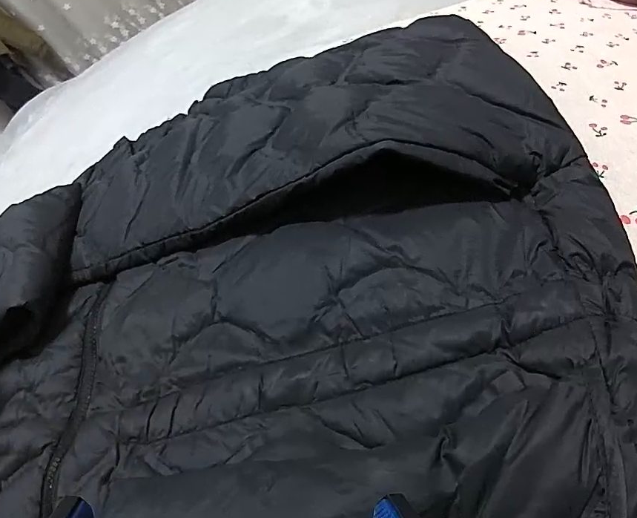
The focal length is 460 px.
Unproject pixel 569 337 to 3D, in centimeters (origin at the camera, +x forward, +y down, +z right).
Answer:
(15.0, 2.2, 9.3)

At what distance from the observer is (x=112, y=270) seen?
0.973ft

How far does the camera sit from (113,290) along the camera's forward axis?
0.939 feet

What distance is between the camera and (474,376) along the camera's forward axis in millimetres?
160

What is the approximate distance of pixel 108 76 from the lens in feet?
3.167

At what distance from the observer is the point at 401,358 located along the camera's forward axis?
0.177 m

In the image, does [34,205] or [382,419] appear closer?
[382,419]

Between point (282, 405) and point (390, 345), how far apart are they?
53 mm

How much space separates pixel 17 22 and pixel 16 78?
315 millimetres

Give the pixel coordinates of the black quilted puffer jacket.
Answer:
(343, 341)

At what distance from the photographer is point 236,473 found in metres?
0.152

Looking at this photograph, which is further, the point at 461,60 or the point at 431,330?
the point at 461,60

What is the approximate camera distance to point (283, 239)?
238mm

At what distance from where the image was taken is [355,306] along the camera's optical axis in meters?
0.201

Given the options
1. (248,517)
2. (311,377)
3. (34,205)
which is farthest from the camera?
(34,205)

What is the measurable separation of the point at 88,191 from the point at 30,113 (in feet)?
3.906

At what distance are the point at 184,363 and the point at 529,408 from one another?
168 millimetres

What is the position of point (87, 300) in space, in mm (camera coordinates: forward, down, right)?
(295, 24, -162)
